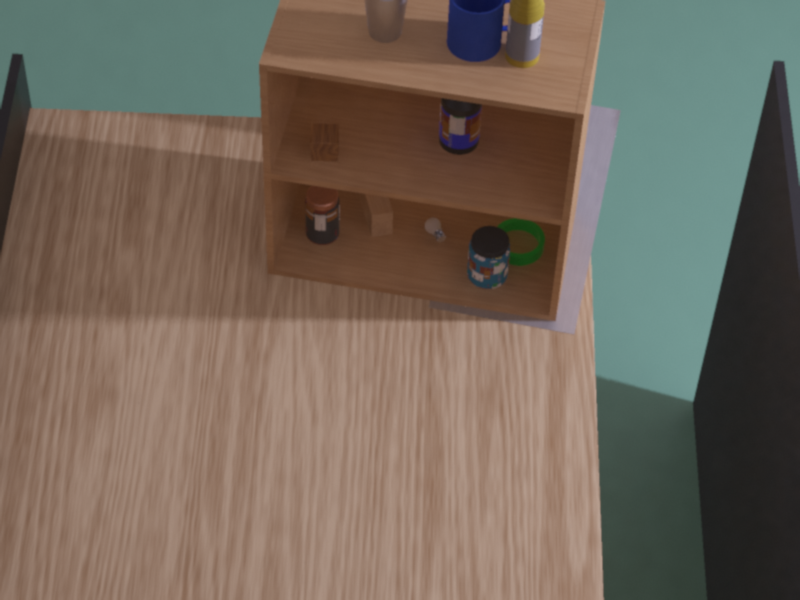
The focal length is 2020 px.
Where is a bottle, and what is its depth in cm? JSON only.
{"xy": [459, 126], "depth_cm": 342.7}
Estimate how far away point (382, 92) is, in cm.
357.2
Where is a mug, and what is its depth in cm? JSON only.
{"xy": [475, 28], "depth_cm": 320.0}
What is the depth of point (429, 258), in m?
3.67
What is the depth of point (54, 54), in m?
5.26
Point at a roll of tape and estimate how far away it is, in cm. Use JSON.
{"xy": [530, 229], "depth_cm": 370.7}
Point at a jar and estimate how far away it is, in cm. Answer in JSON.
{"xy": [322, 215], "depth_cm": 361.5}
